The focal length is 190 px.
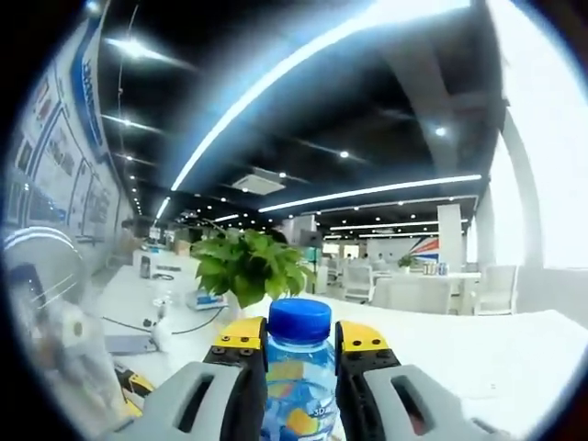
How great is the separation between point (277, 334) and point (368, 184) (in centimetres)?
413.1

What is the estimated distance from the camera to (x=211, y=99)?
6.508ft

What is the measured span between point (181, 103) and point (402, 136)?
331.3 cm

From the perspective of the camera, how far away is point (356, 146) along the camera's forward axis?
9.413 feet

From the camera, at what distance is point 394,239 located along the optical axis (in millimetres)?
4725

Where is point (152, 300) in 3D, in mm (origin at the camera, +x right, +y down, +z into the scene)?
(-593, 297, 562)

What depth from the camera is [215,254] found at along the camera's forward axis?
18.45 inches

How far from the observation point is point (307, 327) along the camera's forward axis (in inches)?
3.78

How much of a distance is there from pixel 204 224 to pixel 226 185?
1.277m

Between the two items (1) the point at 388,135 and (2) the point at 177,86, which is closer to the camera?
(2) the point at 177,86

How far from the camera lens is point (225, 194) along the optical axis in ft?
15.345

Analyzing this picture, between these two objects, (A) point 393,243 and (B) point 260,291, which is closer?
(B) point 260,291

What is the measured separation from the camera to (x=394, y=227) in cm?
484.4

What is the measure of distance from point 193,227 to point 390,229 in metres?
5.276

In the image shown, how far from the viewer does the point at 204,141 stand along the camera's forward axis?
2575 mm

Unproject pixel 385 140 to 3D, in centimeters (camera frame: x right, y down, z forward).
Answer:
(129.6, -134.0, 261.1)

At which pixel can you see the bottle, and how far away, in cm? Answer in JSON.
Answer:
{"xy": [296, 372], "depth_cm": 8.6}

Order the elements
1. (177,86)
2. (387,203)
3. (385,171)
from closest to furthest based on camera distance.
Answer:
(177,86) → (385,171) → (387,203)
